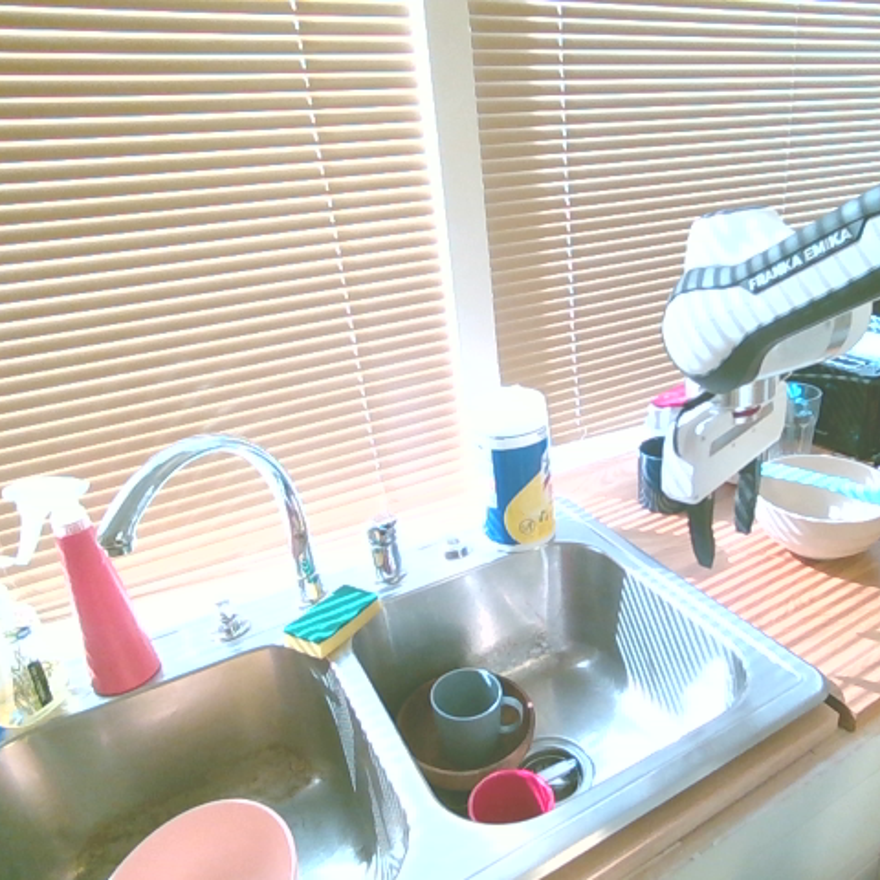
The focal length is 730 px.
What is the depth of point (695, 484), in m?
0.674
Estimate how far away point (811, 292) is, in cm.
47.2
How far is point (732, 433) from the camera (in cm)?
71.7
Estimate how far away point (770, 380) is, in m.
0.692
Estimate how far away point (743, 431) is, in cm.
72.9
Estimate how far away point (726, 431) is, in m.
0.707
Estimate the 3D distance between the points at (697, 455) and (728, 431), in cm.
6.4
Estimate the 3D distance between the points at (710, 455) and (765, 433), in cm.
11.6
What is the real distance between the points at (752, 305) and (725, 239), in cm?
14.7
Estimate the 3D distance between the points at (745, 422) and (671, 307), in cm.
21.3
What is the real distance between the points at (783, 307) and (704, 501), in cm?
26.7
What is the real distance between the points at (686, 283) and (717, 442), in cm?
19.3
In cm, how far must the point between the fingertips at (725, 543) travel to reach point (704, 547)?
5.6
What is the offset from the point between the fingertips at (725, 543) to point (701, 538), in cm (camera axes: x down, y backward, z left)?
-1.3, 5.0, 3.6
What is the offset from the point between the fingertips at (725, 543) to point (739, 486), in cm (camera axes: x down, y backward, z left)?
-6.1, -1.1, -1.9
